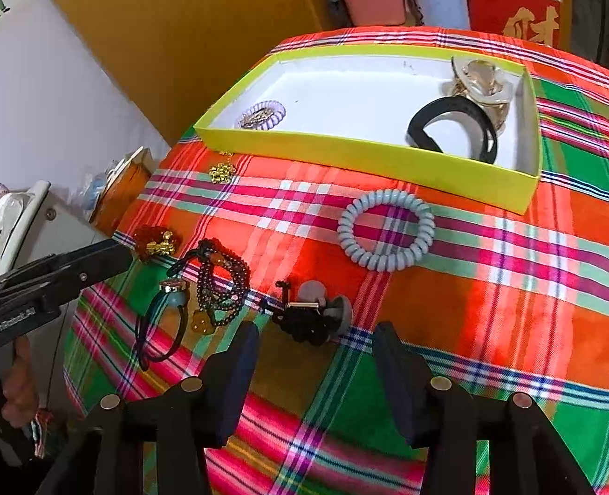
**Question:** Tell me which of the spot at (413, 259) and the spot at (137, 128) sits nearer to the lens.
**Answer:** The spot at (413, 259).

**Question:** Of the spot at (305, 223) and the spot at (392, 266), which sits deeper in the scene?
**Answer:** The spot at (305, 223).

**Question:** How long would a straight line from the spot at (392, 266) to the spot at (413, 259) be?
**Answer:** 1.2 cm.

